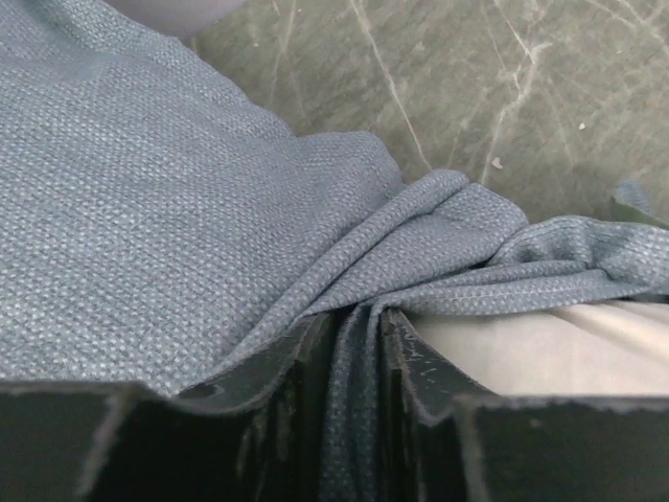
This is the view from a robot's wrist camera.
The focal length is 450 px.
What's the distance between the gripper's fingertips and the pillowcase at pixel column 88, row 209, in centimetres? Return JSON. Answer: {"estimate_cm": 9.0}
